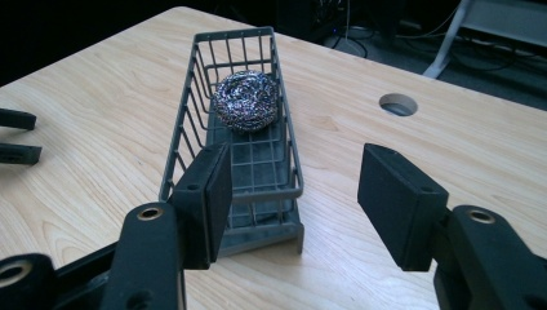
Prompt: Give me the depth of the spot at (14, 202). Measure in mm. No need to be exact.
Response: 305 millimeters or so.

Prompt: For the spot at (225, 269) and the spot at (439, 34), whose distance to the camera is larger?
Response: Farther: the spot at (439, 34)

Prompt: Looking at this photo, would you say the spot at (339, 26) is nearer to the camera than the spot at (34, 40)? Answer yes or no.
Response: no

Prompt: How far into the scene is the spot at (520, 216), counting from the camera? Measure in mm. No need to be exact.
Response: Approximately 264 millimeters.

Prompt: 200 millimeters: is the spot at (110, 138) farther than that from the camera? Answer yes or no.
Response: yes

